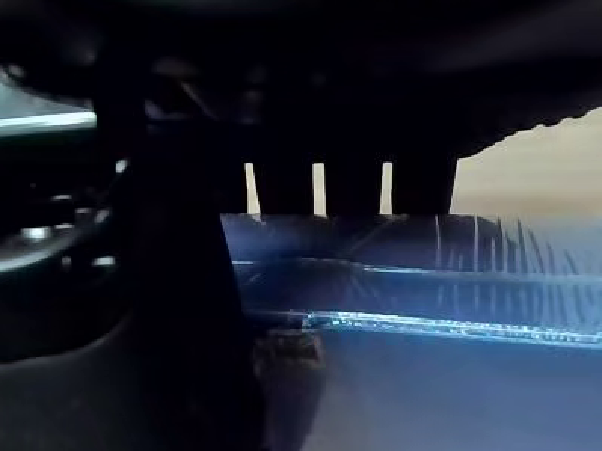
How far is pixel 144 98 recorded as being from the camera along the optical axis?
0.057 meters

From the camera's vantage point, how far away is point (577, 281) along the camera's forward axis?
72mm

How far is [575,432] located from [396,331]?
0.034 m

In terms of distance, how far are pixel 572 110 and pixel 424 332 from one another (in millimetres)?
35

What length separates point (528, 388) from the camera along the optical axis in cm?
6.9

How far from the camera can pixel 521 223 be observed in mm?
84

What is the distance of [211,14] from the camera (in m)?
0.048

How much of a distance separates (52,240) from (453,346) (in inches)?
2.17

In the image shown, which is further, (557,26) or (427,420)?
(427,420)

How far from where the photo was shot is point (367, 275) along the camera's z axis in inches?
3.05

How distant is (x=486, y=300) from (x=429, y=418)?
2.3cm

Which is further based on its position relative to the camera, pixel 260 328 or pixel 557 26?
pixel 260 328

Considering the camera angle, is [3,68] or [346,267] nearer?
[3,68]

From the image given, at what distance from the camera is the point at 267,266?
81 mm

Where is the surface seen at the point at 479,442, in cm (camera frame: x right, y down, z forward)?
(3.1, 3.8, 7.8)

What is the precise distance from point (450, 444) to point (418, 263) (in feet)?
0.109

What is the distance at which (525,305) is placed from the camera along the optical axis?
0.070m

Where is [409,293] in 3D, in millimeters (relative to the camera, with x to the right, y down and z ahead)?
(17, 11, 74)

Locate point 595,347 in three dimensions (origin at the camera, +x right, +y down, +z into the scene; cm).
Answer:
(4.1, 1.7, 6.4)

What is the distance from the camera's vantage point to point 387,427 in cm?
8.0
